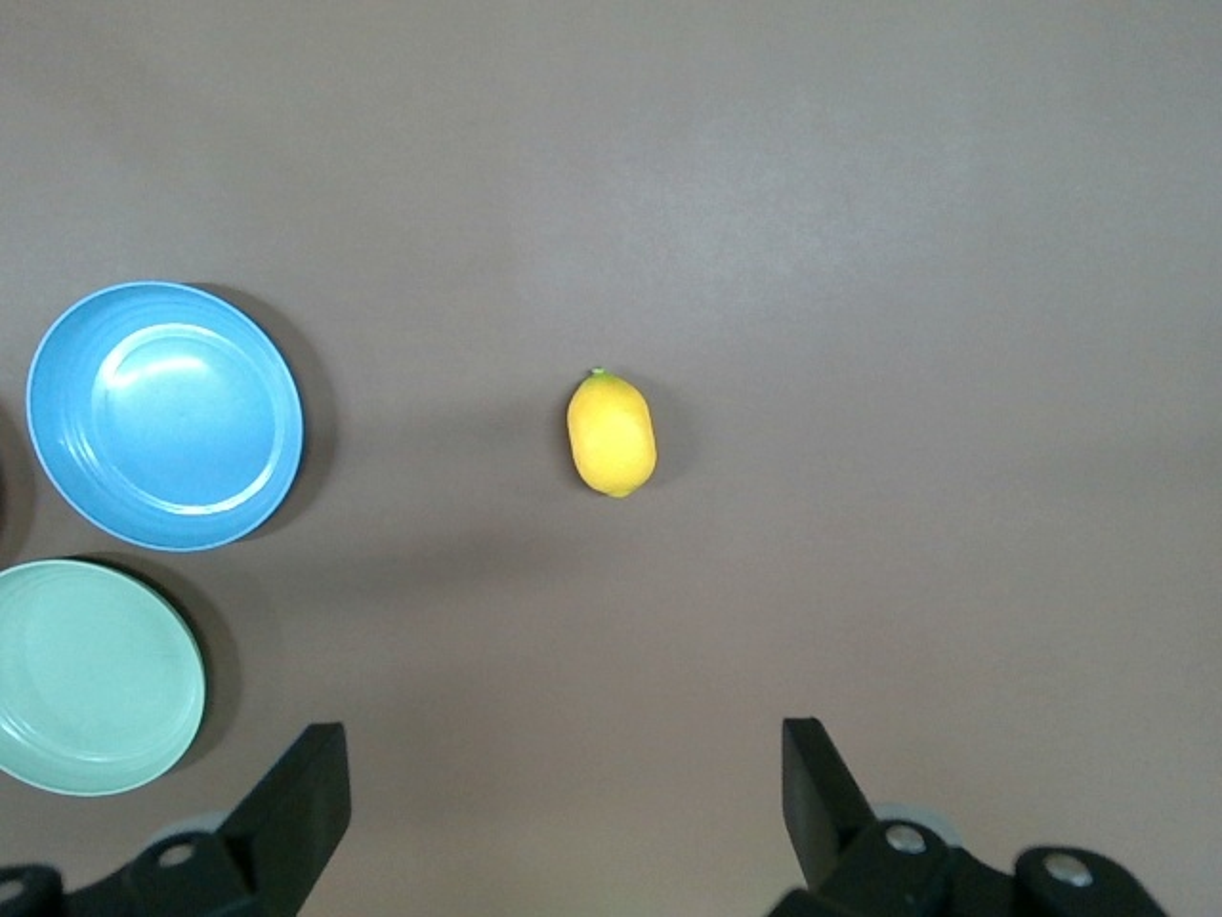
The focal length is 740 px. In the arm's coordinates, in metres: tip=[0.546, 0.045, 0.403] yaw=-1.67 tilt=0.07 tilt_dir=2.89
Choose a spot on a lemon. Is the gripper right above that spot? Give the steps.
Lemon: at (613, 444)
Going straight down, the gripper lands at: (600, 454)
Error right in the picture ≈ 0.009 m
Error up in the picture ≈ 0.008 m
Picture right, in the arm's axes = (cos(yaw), sin(yaw)) = (cos(-1.67), sin(-1.67)) = (-0.099, -0.995)
Picture up, in the arm's axes = (-sin(yaw), cos(yaw)) = (0.995, -0.099)
Move = error right · picture right + error up · picture up = 0.009 · (-0.099, -0.995) + 0.008 · (0.995, -0.099) = (0.007, -0.010) m
New position = tip + move = (0.546, 0.045) + (0.007, -0.010) = (0.553, 0.035) m
Length of the move = √(0.007² + (-0.010)²) = 0.012 m
Lined up (within 0.02 m)? 0.012 < 0.02, so yes
